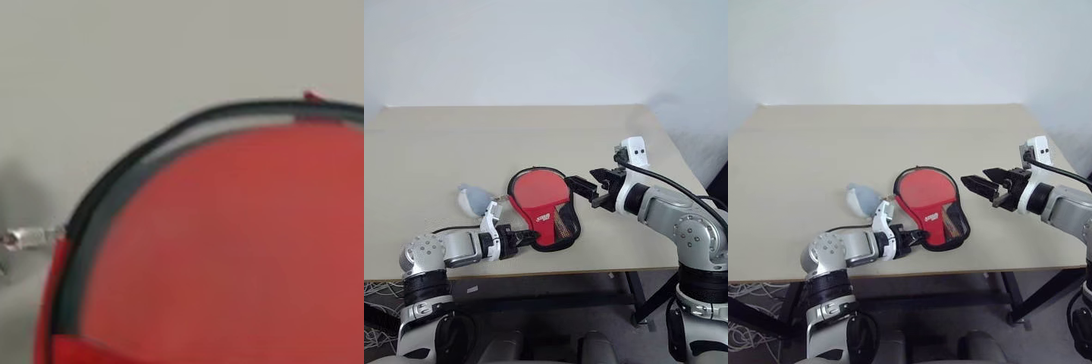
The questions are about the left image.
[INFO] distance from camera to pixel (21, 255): 34 cm
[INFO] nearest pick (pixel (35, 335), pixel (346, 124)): pixel (35, 335)
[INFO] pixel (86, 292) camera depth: 30 cm
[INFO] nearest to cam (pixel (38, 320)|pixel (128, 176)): pixel (38, 320)
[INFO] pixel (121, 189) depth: 35 cm
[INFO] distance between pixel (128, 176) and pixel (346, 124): 10 cm
